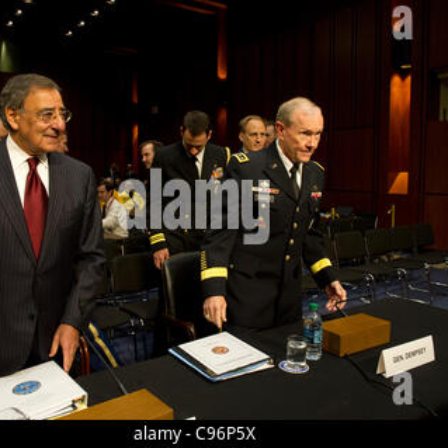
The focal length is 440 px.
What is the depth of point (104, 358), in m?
1.344
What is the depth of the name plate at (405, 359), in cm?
149.9
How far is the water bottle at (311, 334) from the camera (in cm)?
162.0
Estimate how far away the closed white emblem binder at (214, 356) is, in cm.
150.6
